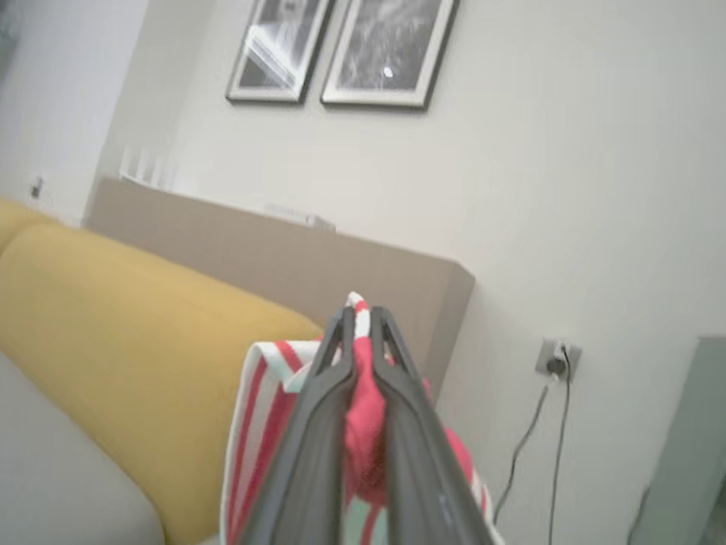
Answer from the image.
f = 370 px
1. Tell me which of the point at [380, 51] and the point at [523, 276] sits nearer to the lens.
The point at [523, 276]
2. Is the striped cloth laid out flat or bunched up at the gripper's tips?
Bunched up
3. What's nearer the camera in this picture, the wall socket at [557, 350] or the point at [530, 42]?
The wall socket at [557, 350]
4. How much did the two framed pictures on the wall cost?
The photo can't tell us what the framed pictures cost.
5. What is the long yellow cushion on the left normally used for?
It is normally used for leaning back against comfortably while sitting.
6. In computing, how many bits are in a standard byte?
Eight bits
